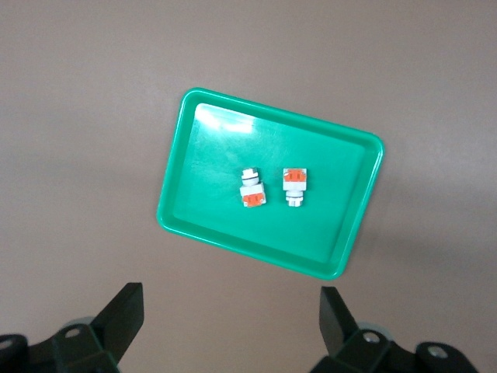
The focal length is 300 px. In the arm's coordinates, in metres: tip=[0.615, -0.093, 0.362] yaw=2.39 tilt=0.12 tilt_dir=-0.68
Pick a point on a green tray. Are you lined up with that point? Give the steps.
Green tray: at (227, 135)
Where the gripper would land: (270, 204)
Gap right in the image ≈ -0.074 m
Gap up in the image ≈ 0.121 m
Image right, in the arm's axes = (cos(yaw), sin(yaw)) = (cos(2.39), sin(2.39)) = (-0.731, 0.683)
Image up, in the arm's axes = (-sin(yaw), cos(yaw)) = (-0.683, -0.731)
Move = gap right × image right + gap up × image up = -0.074 × (-0.731, 0.683) + 0.121 × (-0.683, -0.731) = (-0.029, -0.139) m
New position = tip + move = (0.615, -0.093) + (-0.029, -0.139) = (0.586, -0.232) m
Length of the move = √((-0.029)² + (-0.139)²) = 0.142 m
Lined up (within 0.02 m)? 0.142 ≥ 0.02, so no
